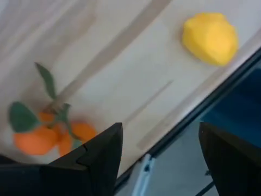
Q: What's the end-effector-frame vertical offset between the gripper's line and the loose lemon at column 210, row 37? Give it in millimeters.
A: up: 54 millimeters
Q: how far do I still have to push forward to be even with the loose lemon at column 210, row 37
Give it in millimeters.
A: 89 millimeters
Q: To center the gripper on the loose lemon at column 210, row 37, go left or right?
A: right
